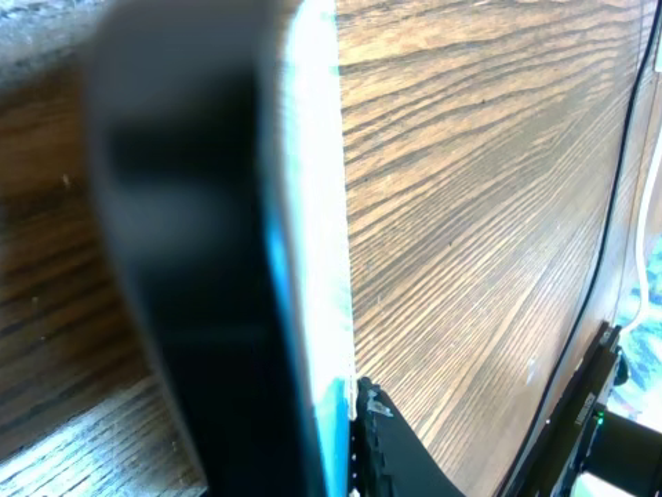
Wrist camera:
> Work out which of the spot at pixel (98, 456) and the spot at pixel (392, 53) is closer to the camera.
The spot at pixel (98, 456).
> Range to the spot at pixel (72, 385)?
Approximately 8.4 centimeters.
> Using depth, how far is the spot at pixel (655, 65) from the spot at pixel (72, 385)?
Approximately 48.9 centimeters.
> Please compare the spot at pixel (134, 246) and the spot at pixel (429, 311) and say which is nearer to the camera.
The spot at pixel (134, 246).
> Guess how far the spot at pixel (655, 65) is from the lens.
Approximately 38.6 centimeters.
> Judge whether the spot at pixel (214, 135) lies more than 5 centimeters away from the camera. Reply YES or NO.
YES.
